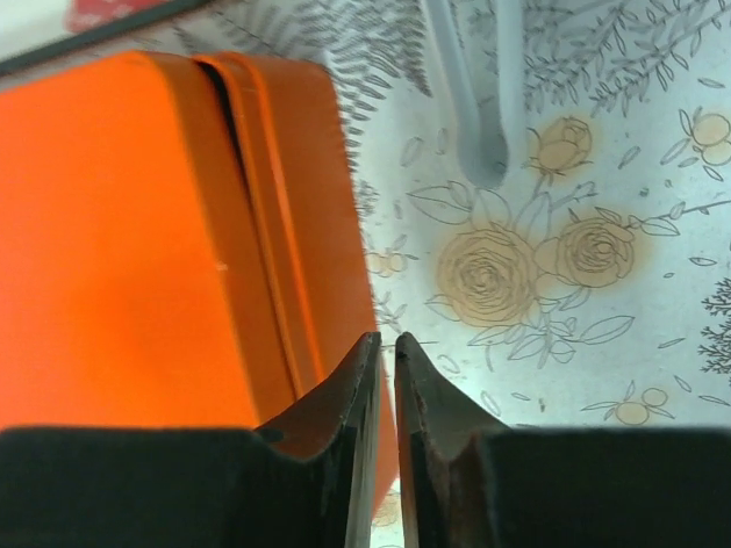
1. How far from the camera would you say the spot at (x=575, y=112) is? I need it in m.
Roughly 0.167 metres from the viewpoint.
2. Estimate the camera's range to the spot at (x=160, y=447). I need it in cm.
Roughly 3.4 centimetres.
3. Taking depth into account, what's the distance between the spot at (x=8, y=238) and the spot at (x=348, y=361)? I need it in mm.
My estimate is 152 millimetres.
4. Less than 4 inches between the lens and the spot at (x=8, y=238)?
Nope
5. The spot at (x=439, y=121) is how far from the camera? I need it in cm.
Roughly 18.7 centimetres.
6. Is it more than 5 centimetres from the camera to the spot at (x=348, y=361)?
Yep
